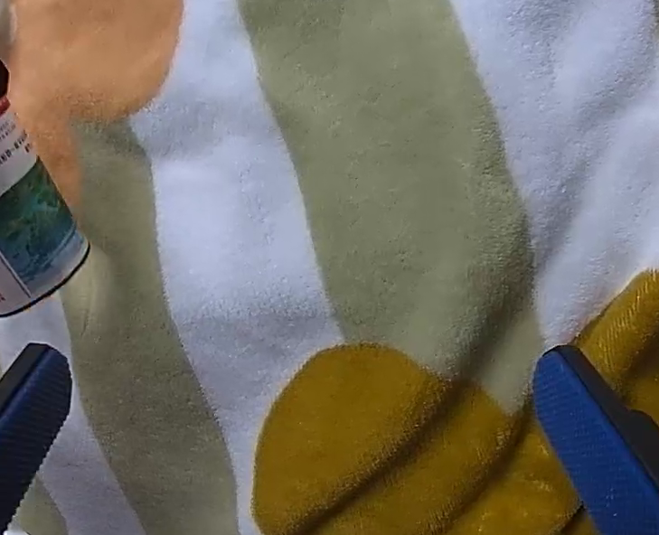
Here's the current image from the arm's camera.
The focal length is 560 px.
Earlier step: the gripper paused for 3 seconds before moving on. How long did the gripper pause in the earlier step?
3 seconds
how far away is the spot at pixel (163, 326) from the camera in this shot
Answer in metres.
0.225 metres
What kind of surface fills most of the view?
It is a soft, fuzzy fabric with a pattern of green, white, mustard and orange areas.
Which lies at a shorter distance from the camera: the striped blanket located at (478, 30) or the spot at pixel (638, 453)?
the spot at pixel (638, 453)
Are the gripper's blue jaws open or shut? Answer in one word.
Open
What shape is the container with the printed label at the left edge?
The container is shaped like a cylinder.
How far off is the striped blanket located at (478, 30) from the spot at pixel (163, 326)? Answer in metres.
0.167 metres
